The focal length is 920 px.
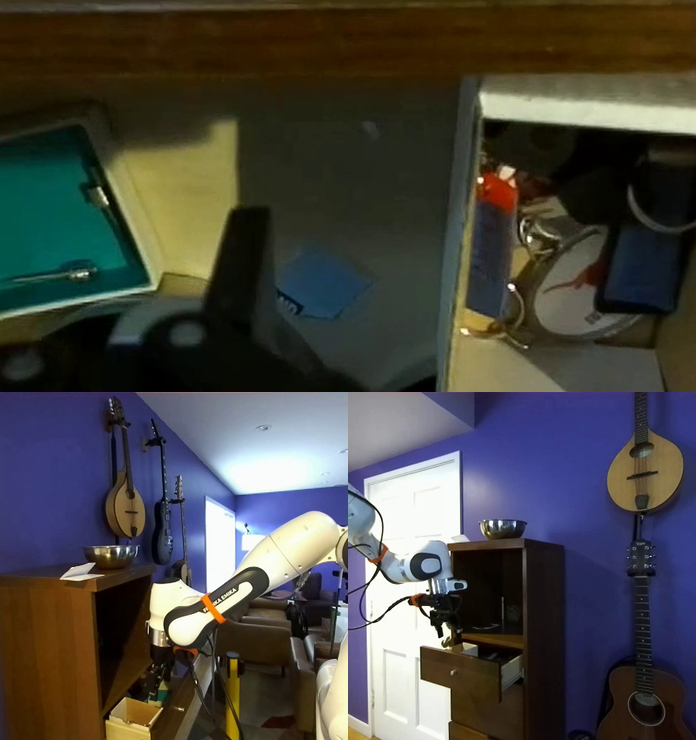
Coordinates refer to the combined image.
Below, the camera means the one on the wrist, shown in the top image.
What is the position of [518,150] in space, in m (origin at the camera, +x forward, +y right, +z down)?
(0.310, 0.057, -0.016)

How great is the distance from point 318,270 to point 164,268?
0.06 metres

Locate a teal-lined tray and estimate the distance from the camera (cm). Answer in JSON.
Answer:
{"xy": [29, 214], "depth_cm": 32.9}

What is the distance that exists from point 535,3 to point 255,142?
0.16 metres

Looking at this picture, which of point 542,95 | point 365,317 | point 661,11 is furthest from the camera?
point 365,317

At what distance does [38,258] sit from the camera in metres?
0.34

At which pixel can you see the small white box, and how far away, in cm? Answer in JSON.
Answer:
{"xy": [650, 107], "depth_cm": 21.6}

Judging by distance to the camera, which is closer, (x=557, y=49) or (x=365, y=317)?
(x=557, y=49)

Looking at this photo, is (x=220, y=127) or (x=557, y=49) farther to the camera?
(x=220, y=127)

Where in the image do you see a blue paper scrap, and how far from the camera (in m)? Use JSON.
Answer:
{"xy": [324, 280], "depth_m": 0.346}

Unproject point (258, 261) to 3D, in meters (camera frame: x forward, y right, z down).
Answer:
(0.137, -0.013, 0.010)

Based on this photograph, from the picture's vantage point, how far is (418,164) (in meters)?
0.32

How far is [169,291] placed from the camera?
34.1cm

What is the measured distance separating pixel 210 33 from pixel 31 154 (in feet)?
0.53

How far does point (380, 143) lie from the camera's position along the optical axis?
0.32 m

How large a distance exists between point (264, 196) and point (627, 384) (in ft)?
0.50

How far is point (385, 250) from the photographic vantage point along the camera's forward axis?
1.109 ft

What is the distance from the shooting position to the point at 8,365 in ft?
0.35

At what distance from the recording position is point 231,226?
0.15m

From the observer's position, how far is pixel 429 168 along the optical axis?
0.32 metres
